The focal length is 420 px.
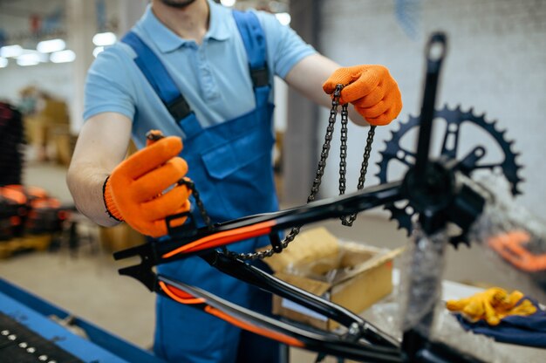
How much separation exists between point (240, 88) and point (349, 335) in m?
0.78

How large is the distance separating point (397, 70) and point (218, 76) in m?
3.02

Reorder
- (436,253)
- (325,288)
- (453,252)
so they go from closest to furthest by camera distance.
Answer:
(436,253), (325,288), (453,252)

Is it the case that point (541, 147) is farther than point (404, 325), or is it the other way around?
point (541, 147)

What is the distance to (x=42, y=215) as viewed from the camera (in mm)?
3369

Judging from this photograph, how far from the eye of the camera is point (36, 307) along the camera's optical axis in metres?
1.54

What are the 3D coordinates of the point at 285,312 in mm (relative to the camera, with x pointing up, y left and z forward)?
(-383, -37, 1237)

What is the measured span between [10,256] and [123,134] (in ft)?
10.1

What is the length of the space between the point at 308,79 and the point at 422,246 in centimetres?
80

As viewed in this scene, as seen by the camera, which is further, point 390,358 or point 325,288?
point 325,288

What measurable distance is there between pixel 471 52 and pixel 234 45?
292cm

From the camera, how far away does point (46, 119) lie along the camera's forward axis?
8.19 m

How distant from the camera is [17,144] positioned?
5.12ft

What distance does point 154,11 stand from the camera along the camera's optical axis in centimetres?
120

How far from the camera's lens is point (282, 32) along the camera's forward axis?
4.23ft

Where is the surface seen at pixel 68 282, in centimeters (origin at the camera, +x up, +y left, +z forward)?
(-71, 144, 299)

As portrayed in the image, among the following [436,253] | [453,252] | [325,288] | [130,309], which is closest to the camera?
[436,253]

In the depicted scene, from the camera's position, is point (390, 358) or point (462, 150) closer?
point (390, 358)

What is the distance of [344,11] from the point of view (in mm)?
4129

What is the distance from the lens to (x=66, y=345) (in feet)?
3.32

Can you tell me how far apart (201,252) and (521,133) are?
11.3ft

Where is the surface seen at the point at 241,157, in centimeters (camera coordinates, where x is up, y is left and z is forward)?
(7, 9, 121)

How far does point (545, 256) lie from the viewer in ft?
1.68
